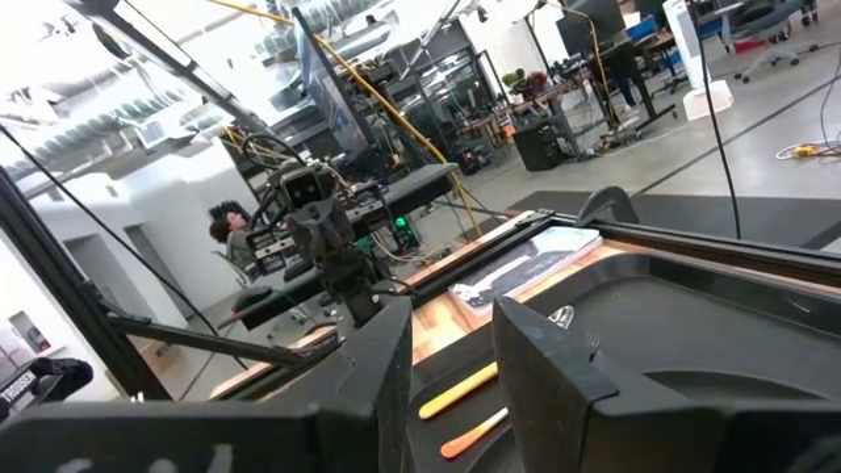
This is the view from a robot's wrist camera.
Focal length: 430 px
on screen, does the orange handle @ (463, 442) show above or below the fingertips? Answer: below
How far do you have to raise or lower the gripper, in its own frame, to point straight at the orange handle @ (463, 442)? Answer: 244 mm down
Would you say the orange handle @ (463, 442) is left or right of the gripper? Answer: right
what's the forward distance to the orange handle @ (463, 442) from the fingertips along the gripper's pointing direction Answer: 191 mm
